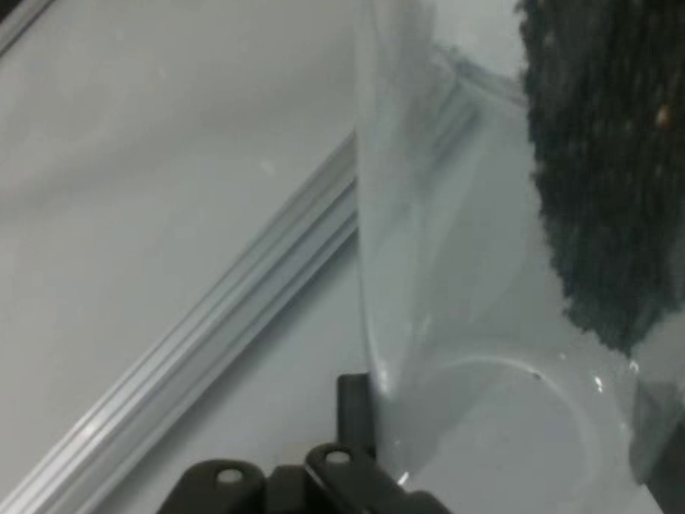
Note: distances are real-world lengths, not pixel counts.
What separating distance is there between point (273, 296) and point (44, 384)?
37.5 centimetres

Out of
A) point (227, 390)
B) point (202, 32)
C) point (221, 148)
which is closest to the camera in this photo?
point (227, 390)

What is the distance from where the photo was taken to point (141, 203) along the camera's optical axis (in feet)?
4.527

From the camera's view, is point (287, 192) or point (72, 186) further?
point (72, 186)

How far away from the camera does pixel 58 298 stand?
1346 millimetres

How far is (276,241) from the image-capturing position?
107.9 cm

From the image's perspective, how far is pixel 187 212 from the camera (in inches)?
50.62

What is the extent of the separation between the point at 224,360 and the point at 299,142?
1.046 ft

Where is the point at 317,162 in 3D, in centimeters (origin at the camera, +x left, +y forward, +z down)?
(3.3, 115.9, -12.2)

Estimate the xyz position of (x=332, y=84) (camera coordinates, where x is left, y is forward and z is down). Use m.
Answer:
(0.014, 1.248, -0.239)

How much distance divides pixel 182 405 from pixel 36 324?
359 millimetres

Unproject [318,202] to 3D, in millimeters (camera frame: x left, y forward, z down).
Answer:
(28, 1069, -65)

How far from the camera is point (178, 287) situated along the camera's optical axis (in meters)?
1.193

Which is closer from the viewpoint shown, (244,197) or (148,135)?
(244,197)

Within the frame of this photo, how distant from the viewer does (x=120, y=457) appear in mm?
1085

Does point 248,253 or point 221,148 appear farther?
point 221,148

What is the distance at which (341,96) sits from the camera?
121.8 centimetres

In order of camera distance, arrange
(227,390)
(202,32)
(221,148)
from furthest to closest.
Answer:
(202,32), (221,148), (227,390)

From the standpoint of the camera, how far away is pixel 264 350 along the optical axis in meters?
1.048

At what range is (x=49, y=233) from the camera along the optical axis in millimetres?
1487

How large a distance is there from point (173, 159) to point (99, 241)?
0.169 metres

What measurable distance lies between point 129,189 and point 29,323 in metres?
0.255

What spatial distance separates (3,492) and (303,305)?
450 mm
